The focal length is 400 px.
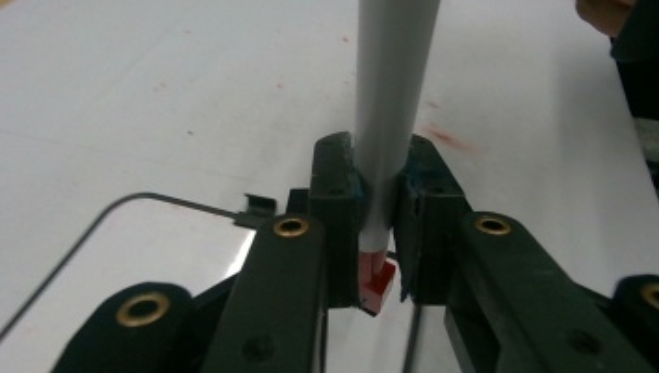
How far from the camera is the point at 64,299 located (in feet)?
0.58

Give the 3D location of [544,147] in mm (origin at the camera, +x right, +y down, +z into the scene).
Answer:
(131, -24, 238)

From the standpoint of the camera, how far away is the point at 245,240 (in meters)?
0.20

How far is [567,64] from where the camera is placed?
0.974ft

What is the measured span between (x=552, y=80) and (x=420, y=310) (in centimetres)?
21.0

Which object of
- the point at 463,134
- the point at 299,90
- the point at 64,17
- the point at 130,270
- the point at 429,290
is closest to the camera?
the point at 429,290

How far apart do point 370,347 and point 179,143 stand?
163mm

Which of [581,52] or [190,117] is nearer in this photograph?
[190,117]

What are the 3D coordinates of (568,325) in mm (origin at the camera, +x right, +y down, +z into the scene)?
(31, 18, 50)

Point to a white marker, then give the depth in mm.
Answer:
(392, 82), 71 mm

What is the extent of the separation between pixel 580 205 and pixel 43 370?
0.26 m

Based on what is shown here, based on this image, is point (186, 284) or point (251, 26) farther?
point (251, 26)

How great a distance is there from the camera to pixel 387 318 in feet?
0.55

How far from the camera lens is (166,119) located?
0.853ft

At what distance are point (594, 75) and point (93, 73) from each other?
363 mm

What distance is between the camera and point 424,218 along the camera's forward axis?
0.08 metres

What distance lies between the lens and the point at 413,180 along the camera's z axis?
87 mm

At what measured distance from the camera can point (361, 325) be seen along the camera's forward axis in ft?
0.55
